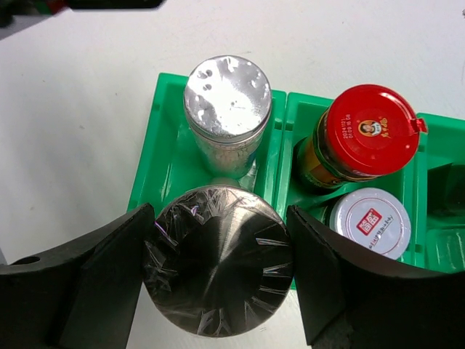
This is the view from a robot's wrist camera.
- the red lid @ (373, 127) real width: 0.064 meters.
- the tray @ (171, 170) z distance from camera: 0.321 meters.
